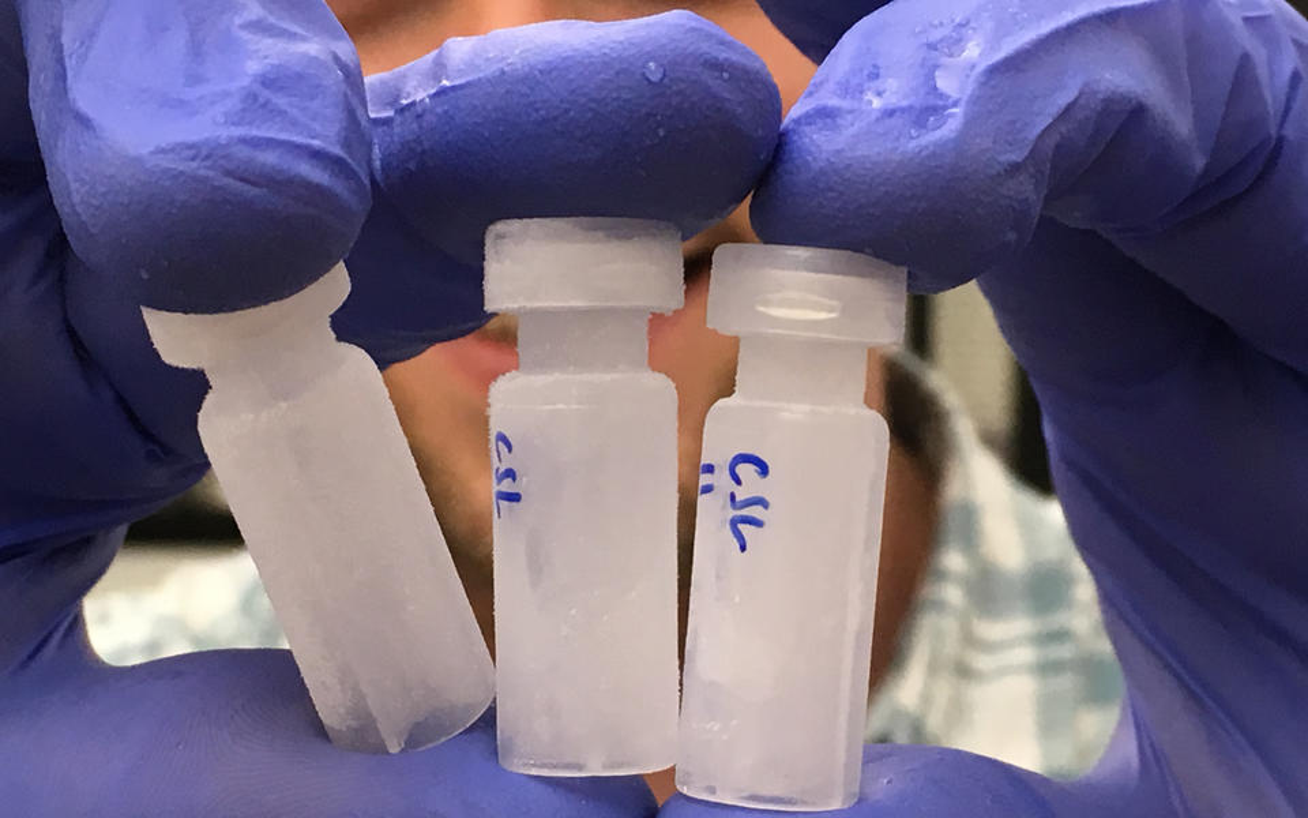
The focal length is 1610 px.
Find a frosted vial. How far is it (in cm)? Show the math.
Location: (583, 496)
Opposite edges: (583, 222), (587, 775)
Apparent size = √((587 − 583)² + (775 − 222)²) = 553 px
Real size ≈ 3.2 cm
Distance = focal length × real size / apparent size = 1610 × 3.2 / 553 = 9.3 cm
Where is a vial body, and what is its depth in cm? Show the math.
Location: (346, 544)
Opposite edges: (269, 356), (428, 745)
Apparent size = √((428 − 269)² + (745 − 356)²) = 420 px
Real size ≈ 2.5 cm
Distance = focal length × real size / apparent size = 1610 × 2.5 / 420 = 9.6 cm
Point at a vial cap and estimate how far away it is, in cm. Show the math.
Location: (807, 293)
Opposite edges: (709, 284), (905, 304)
Apparent size = √((905 − 709)² + (304 − 284)²) = 197 px
Real size ≈ 1.1 cm
Distance = focal length × real size / apparent size = 1610 × 1.1 / 197 = 9.0 cm
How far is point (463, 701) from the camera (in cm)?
10.1
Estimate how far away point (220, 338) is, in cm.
8.8
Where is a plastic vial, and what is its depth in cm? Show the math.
Location: (788, 531)
Opposite edges: (767, 805), (808, 248)
Apparent size = √((808 − 767)² + (805 − 248)²) = 559 px
Real size ≈ 3.2 cm
Distance = focal length × real size / apparent size = 1610 × 3.2 / 559 = 9.2 cm
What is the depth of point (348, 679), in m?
0.097
